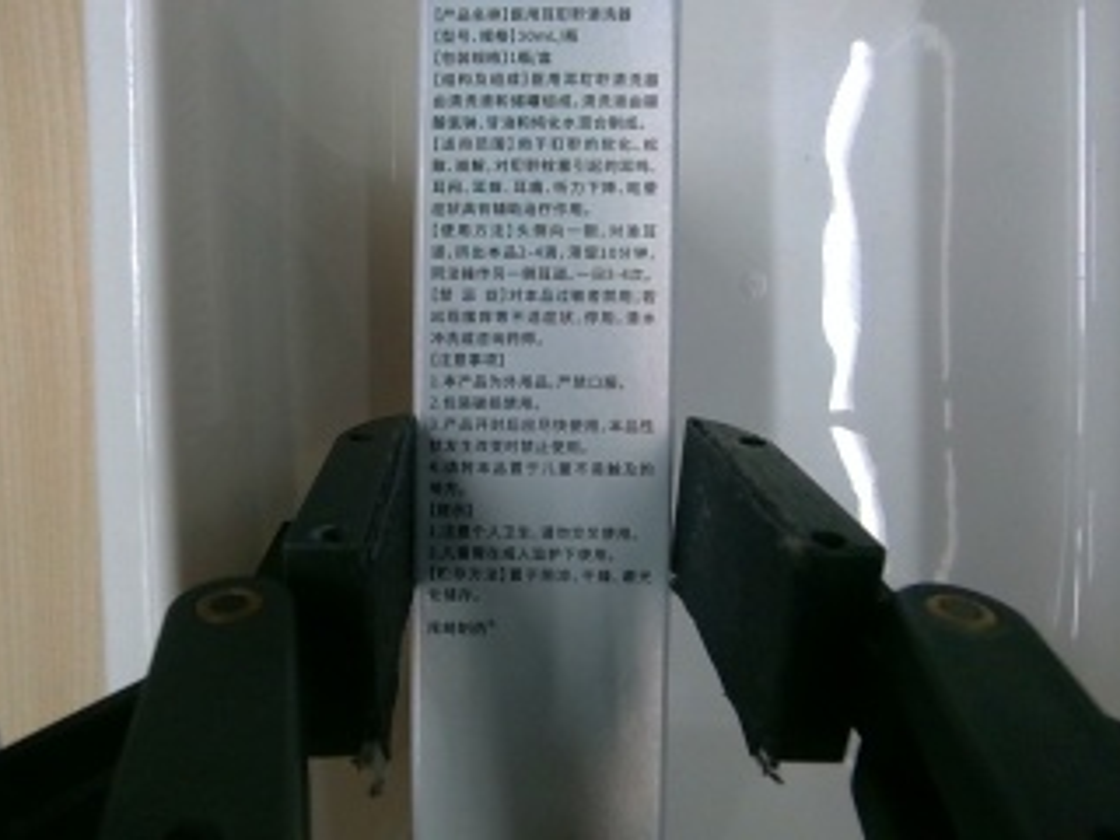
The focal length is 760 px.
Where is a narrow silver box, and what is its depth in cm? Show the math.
Position in the image: (544, 351)
Opposite edges: (420, 418), (668, 420)
Size in the image = √((668 − 420)² + (420 − 418)²) = 248 px
Actual size ≈ 3.1 cm
Distance from the camera = focal length × actual size ÷ size in the image = 760 × 3.1 ÷ 248 = 9.5 cm
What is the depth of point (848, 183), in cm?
18.4
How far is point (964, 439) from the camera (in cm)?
18.4
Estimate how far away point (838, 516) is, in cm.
7.5
